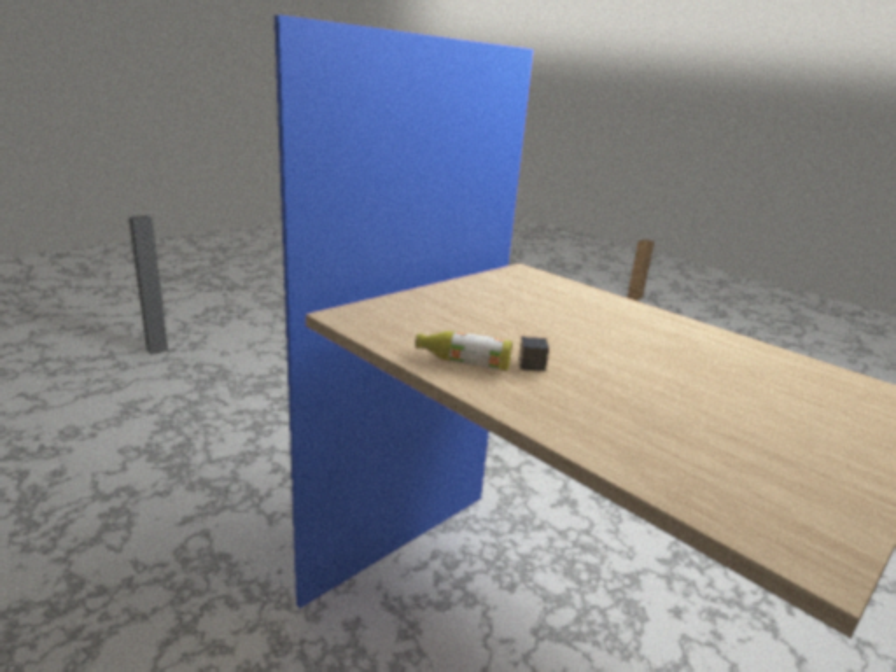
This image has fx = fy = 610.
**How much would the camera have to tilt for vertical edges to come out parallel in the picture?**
around 23 degrees

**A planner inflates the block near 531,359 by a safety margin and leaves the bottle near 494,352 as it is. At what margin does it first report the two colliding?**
around 1.7 cm

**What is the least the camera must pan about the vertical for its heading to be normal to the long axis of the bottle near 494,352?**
around 14 degrees

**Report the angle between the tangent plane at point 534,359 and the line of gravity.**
around 0 degrees

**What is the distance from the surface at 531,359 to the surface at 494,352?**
around 7.7 cm

